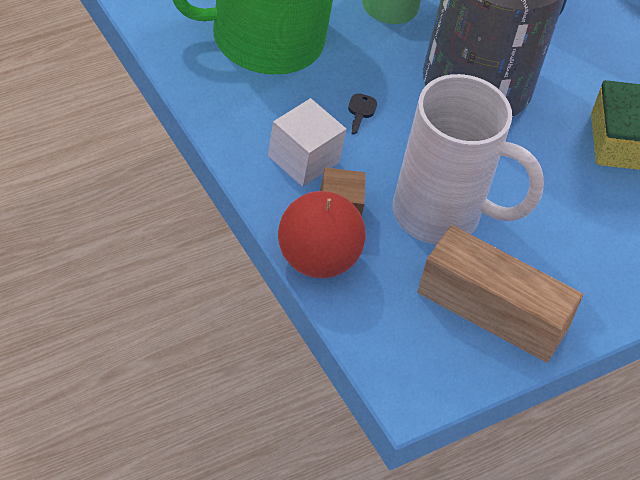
### How long would a straight line from the block at (499,293) to the cube at (306,142) be?
(A) 4.2 centimeters
(B) 8.7 centimeters
(C) 2.0 centimeters
(D) 18.2 centimeters
D

### What depth does the camera see the spot at pixel (534,191) at?
(A) 116.7 centimeters
(B) 234.6 centimeters
A

### So is the key at (361,109) further from the camera than 300 centimeters, would you say?
(A) No
(B) Yes
A

### Is it the block at (499,293) or the spot at pixel (3,54) that's closer to the camera?
(A) the block at (499,293)
(B) the spot at pixel (3,54)
A

### Depth to the mug at (456,167), please.
(A) 114.8 centimeters
(B) 200.5 centimeters
(C) 612.2 centimeters
(D) 350.3 centimeters
A

### Could you figure out which of the spot at pixel (276,441) and the spot at pixel (485,150) is farther away?
(A) the spot at pixel (276,441)
(B) the spot at pixel (485,150)
A

### Depth estimate for the cube at (306,142), please.
(A) 120.7 centimeters
(B) 59.5 centimeters
A

